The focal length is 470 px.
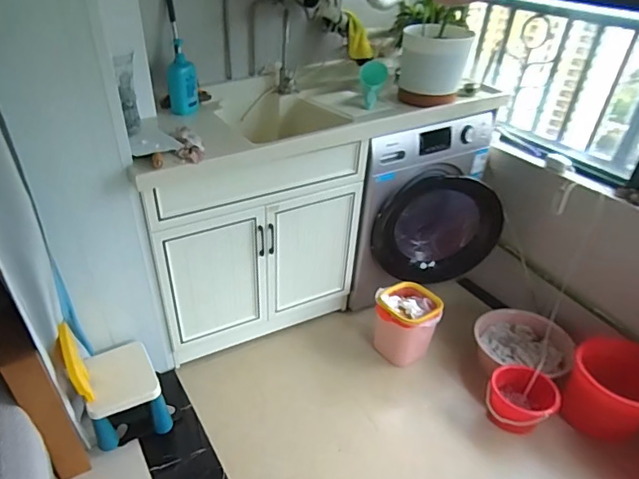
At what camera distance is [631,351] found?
1.66 meters

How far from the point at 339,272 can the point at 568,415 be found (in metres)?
0.97

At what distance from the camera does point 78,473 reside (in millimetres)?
1467

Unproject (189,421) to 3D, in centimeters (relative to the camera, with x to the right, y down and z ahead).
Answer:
(-49.2, 68.9, 167.2)

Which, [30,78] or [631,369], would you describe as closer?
[30,78]

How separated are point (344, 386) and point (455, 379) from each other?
1.443 ft

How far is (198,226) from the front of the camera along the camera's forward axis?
5.282ft

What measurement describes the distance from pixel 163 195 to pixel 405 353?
1107 mm

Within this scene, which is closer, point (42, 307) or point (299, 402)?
point (42, 307)

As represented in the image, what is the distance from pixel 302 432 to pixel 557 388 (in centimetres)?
89.7

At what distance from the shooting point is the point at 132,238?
60.81 inches

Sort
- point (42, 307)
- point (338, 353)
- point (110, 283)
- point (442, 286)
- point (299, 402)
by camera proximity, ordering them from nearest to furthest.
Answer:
point (42, 307) < point (110, 283) < point (299, 402) < point (338, 353) < point (442, 286)

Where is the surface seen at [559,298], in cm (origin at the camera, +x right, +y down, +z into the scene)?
(93.1, 24.7, 198.8)

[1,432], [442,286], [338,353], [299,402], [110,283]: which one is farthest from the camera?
[442,286]

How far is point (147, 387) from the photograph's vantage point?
1508mm

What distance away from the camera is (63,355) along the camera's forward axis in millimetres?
1360

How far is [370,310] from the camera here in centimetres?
222.7

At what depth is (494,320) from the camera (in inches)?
82.29

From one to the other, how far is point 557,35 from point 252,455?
200.9 centimetres

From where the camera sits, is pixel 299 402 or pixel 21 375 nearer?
pixel 21 375

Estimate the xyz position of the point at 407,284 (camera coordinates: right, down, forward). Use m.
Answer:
(0.342, 0.194, 1.967)

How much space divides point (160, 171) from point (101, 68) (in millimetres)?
306

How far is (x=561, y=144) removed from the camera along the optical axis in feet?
6.87
